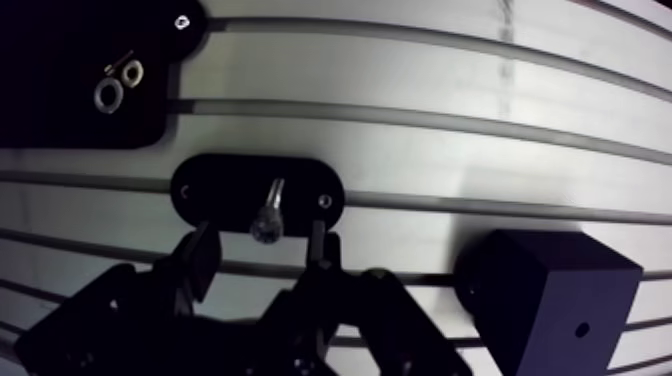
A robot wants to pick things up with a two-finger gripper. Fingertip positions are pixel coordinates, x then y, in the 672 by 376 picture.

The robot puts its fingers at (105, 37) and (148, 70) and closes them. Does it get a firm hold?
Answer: No

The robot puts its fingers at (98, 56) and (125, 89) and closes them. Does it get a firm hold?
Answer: Yes

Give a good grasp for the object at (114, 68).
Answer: [[99, 47], [133, 90]]

